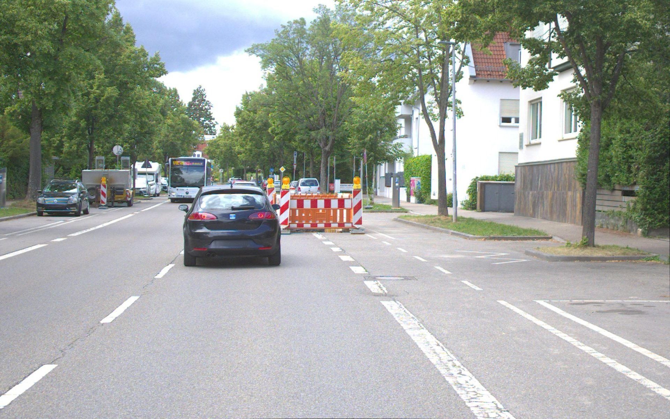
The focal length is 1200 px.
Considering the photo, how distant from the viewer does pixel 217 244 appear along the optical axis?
20.2 metres

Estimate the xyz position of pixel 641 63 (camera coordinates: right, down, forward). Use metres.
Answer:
(6.53, -2.97, 25.25)

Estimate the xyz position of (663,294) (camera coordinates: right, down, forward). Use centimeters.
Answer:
(460, 123, 1661)

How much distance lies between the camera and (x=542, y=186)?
141 feet

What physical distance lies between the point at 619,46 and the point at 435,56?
63.2ft

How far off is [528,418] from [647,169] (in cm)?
2470

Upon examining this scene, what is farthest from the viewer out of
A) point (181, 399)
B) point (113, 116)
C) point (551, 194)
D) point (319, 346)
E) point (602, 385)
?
point (113, 116)

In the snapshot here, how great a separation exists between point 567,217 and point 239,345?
29394 mm

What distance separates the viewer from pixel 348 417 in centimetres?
784

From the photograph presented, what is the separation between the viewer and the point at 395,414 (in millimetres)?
7949

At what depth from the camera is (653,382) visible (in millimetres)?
9306

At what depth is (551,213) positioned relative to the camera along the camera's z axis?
136ft

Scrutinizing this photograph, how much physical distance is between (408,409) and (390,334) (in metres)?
4.07

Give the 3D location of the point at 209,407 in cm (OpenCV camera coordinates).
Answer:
(-83, 135, 805)

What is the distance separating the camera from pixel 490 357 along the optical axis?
10634 mm

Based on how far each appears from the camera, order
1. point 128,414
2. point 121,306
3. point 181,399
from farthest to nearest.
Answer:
point 121,306 > point 181,399 > point 128,414

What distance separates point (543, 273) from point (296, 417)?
42.2 feet

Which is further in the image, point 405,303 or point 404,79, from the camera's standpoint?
point 404,79

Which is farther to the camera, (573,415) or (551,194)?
(551,194)

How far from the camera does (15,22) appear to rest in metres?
33.6

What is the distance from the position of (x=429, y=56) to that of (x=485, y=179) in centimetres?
1650

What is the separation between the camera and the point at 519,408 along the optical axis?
830 centimetres

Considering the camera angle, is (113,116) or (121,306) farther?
(113,116)
